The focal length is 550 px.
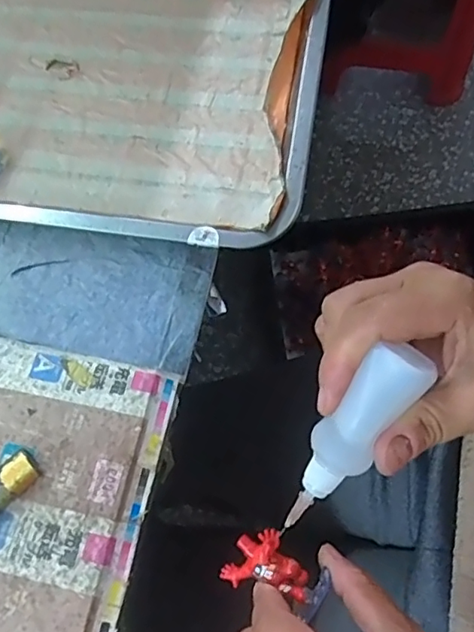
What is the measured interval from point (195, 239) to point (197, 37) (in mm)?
197

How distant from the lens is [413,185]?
46.51 inches

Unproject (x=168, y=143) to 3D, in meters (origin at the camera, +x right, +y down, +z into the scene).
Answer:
(-0.050, -0.124, 0.392)

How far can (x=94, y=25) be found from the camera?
0.440 meters

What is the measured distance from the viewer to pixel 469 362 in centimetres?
24.3

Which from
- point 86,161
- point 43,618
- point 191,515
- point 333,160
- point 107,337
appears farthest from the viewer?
point 333,160

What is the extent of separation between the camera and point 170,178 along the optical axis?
1.243 feet

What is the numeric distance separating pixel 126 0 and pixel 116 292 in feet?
0.865

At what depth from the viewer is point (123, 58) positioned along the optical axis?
42.7 cm

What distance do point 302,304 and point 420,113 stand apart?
1.876ft

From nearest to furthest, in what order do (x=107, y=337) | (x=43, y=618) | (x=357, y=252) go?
1. (x=43, y=618)
2. (x=107, y=337)
3. (x=357, y=252)

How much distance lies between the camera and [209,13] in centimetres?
43.8

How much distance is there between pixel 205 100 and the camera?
0.406 metres

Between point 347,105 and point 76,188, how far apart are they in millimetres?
1079

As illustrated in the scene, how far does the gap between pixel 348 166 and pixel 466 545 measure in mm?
955

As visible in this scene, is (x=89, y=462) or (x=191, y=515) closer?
(x=89, y=462)

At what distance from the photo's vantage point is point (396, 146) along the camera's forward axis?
1227mm

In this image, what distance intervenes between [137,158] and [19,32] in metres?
0.169

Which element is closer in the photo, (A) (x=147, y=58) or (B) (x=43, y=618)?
(B) (x=43, y=618)

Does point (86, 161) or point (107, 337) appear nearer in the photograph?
point (107, 337)

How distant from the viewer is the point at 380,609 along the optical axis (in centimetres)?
26.0

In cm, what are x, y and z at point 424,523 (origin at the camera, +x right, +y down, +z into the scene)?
(13.3, 14.7, 39.9)

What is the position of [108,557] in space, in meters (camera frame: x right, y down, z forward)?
(-0.069, 0.130, 0.296)
